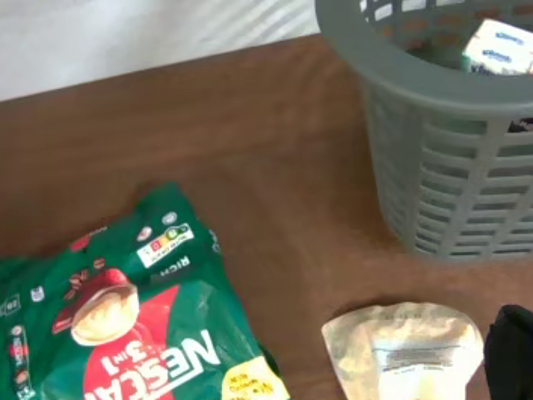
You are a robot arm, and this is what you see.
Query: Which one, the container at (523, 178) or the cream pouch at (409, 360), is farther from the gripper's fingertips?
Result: the cream pouch
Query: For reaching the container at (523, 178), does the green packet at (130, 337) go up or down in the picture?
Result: up
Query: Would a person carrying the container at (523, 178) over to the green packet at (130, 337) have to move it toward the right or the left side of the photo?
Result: left
